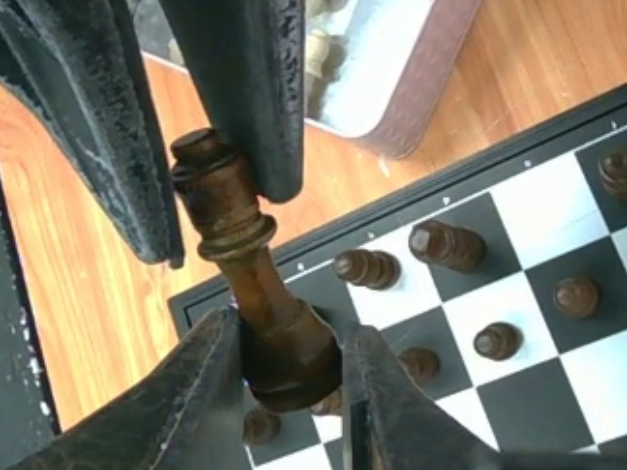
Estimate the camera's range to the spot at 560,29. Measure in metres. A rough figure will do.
0.35 metres
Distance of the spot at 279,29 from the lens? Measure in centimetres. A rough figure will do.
11 centimetres
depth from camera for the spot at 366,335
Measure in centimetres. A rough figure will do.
13 centimetres
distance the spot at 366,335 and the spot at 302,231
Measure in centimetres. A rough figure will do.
26 centimetres
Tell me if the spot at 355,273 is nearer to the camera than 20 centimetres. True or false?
false
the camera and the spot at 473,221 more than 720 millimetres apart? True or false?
false
